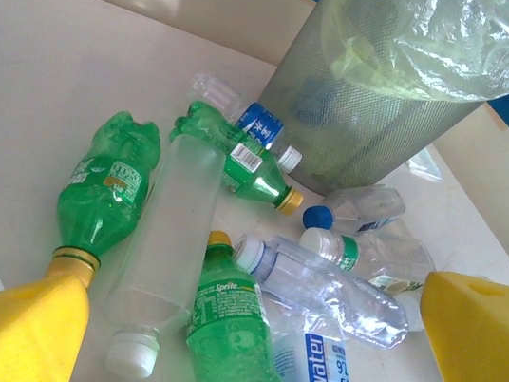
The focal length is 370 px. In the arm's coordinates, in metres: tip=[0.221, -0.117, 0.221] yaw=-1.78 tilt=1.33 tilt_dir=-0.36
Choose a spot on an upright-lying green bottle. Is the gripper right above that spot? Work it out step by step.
Upright-lying green bottle: pixel (252, 173)
Spot straight below the gripper: below the picture
Offset right in the picture ≈ 0.093 m
Offset up in the picture ≈ 0.225 m
Picture right, in the arm's axes = (cos(yaw), sin(yaw)) = (cos(-1.78), sin(-1.78)) = (-0.208, -0.978)
Picture up, in the arm's axes = (-sin(yaw), cos(yaw)) = (0.978, -0.208)
Move = offset right × picture right + offset up × picture up = 0.093 × (-0.208, -0.978) + 0.225 × (0.978, -0.208) = (0.201, -0.138) m
New position = tip + move = (0.221, -0.117) + (0.201, -0.138) = (0.422, -0.255) m
Distance to move = √(0.201² + (-0.138)²) = 0.244 m
Lined up (within 0.02 m)? 0.244 ≥ 0.02, so no
